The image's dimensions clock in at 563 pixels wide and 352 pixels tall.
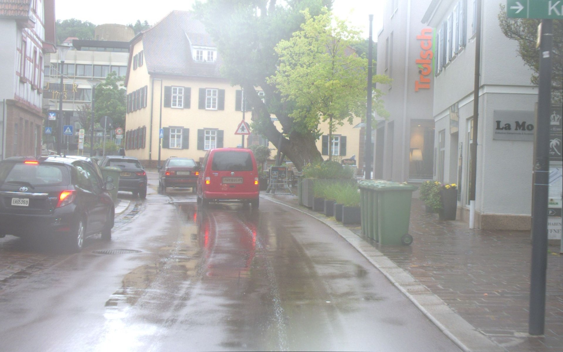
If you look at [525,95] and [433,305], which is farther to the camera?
[525,95]

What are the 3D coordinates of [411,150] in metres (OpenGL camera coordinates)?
(4.99, 0.82, -38.12)

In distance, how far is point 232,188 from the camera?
29.6 metres

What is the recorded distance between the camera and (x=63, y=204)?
1522cm

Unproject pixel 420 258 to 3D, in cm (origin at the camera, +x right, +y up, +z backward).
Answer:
(215, -130, -1529)

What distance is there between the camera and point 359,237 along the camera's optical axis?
1901 cm

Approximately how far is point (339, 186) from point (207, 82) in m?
50.3

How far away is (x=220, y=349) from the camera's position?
7.95 meters

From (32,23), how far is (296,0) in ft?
42.8

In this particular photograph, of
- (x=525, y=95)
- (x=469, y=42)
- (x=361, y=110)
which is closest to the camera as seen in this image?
(x=525, y=95)

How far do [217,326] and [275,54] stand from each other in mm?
29000

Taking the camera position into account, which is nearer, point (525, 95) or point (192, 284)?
point (192, 284)

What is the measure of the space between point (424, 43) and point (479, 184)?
48.6 feet

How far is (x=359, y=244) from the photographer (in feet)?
59.6

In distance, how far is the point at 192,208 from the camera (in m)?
40.8

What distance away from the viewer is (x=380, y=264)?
14541 mm

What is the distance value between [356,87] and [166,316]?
21.8m

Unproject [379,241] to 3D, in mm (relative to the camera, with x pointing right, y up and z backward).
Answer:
(1838, -1265, -18517)

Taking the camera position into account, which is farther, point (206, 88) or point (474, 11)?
point (206, 88)

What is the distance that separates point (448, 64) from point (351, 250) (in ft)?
54.5

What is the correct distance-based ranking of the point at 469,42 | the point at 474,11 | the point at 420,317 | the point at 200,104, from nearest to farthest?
the point at 420,317 → the point at 474,11 → the point at 469,42 → the point at 200,104

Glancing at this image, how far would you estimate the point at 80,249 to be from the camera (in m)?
15.7

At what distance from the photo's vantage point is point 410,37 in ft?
125
